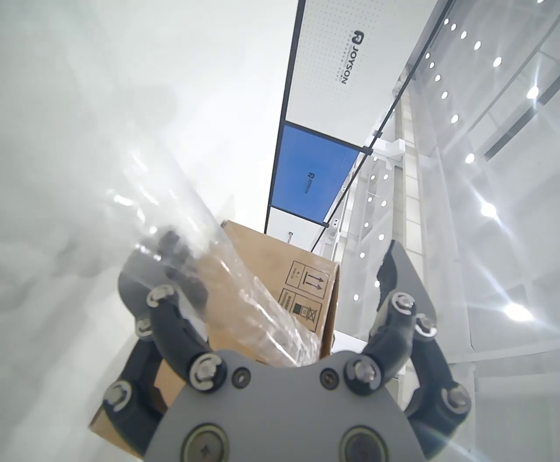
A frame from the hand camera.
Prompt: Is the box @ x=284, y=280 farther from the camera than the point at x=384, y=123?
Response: No.

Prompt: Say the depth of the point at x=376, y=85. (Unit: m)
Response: Approximately 1.844m.

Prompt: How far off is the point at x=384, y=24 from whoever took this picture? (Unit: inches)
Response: Approximately 59.2in.

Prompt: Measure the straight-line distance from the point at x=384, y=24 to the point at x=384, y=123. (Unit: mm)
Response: Approximately 823mm.

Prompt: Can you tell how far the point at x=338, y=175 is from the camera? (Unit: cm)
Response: Approximately 270.5cm.

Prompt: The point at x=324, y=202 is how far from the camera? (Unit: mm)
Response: Approximately 3158mm.

